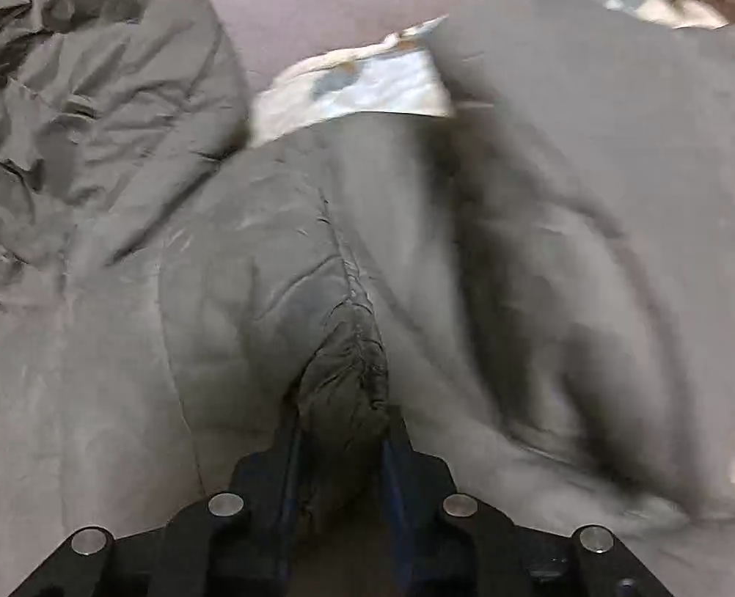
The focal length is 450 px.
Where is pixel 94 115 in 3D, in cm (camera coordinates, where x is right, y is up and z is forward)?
(-18.3, 12.5, 24.7)

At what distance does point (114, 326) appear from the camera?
0.202 metres

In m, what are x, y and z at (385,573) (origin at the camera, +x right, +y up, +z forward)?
(0.007, -0.084, 0.120)

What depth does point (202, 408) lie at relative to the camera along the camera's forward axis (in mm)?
167

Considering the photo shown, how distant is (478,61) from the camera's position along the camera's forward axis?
12.9 centimetres

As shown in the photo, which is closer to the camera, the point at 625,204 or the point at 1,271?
the point at 625,204

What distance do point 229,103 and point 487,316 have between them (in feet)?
0.623

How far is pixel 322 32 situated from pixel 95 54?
0.574ft

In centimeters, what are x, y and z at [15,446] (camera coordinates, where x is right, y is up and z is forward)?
(-19.9, -8.5, 18.8)

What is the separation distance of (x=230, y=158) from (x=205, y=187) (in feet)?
0.079

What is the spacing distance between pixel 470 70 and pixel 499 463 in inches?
4.95

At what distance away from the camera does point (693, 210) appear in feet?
0.336

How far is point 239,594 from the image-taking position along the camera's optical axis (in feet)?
0.202

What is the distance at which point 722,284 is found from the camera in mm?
95

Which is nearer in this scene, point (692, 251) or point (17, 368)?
point (692, 251)

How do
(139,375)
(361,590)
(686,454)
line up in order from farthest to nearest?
(139,375), (361,590), (686,454)

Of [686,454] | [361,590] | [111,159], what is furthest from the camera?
[111,159]

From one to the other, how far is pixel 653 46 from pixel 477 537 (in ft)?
0.623

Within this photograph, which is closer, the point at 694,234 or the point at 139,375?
the point at 694,234

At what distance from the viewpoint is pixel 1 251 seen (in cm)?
22.5

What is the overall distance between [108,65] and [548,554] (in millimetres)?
333

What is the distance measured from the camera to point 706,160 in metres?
0.115

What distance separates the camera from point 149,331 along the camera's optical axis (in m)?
0.195
